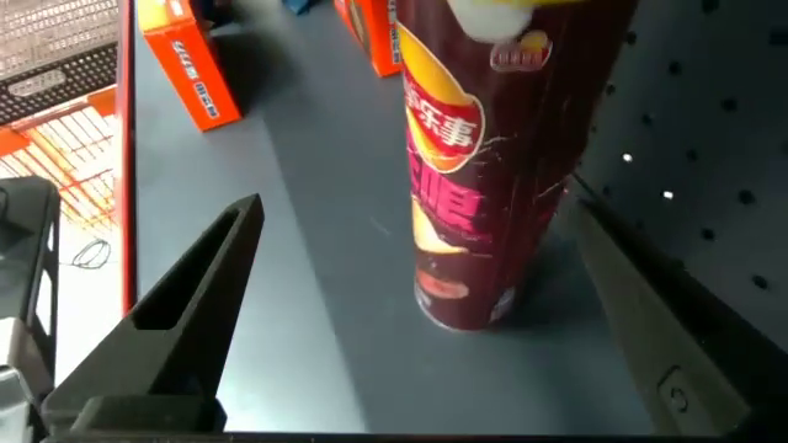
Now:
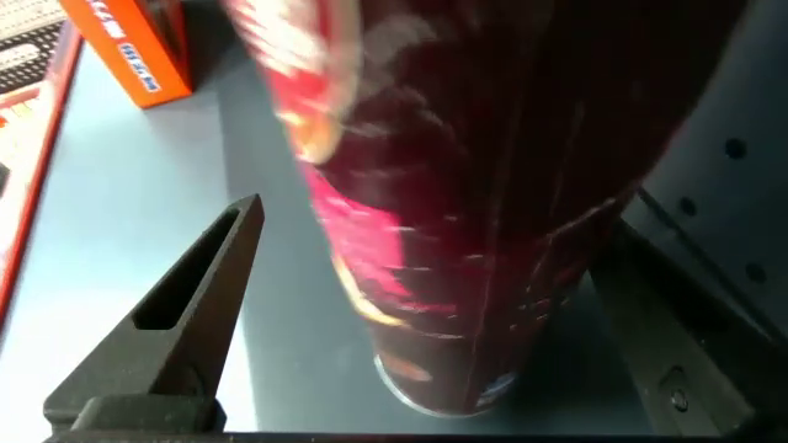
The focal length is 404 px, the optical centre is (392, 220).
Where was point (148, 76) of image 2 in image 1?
[211, 106]
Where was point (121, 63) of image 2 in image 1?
[193, 97]
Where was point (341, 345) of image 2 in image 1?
[393, 294]
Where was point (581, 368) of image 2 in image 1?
[559, 297]
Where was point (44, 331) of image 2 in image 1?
hidden
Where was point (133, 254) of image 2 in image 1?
hidden
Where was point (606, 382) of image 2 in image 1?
[575, 304]
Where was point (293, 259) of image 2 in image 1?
[348, 239]
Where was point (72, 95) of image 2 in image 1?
[134, 122]
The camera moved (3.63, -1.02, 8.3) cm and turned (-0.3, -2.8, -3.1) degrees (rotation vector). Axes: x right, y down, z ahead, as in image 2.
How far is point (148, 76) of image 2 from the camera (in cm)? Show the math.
In image 1: (211, 106)
Lens distortion: small
Corrected for the turn = (211, 106) rotated by (0.3, 2.8, 3.1) degrees = (240, 97)
Shift in x = 240 - 148 = 92 px
Pixels from centre = 240 - 392 = -152 px
Depth = (focal length · move right - pixels from centre · move ahead) / shift = (404 · 3.63 - (-152) · 8.3) / 92 = (1466.52 - (-1261.6)) / 92 = 2728.12 / 92 = 29.7 cm
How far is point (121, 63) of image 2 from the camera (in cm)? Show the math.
In image 1: (193, 97)
Lens distortion: small
Corrected for the turn = (193, 97) rotated by (0.3, 2.8, 3.1) degrees = (223, 88)
Shift in x = 223 - 121 = 102 px
Pixels from centre = 223 - 392 = -169 px
Depth = (focal length · move right - pixels from centre · move ahead) / shift = (404 · 3.63 - (-169) · 8.3) / 102 = (1466.52 - (-1402.7)) / 102 = 2869.22 / 102 = 28.1 cm
